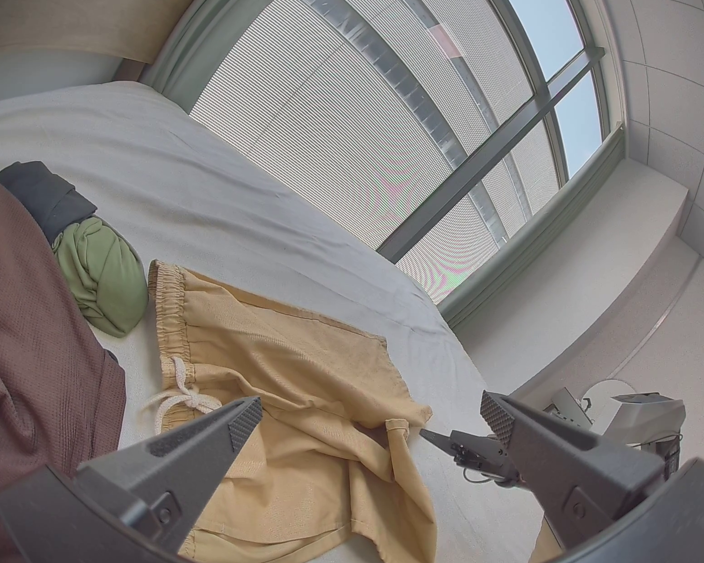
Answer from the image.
Is it the case that point (548, 176) is closer to the camera than point (274, 275)? Write 1 for yes and 0 for no.
0
From where the camera sits, does point (512, 348) lie nearer than point (489, 103)? Write 1 for yes and 0 for no.
0
I'm trying to figure out if point (522, 300) or point (257, 350) is closer to the camera. Which?
Point (257, 350) is nearer the lens.
Please report the distance between the lens and point (377, 205).
Roughly 4.5 feet.
What is the direct line distance between point (548, 176) and point (522, 300)?
Around 3.6 feet.
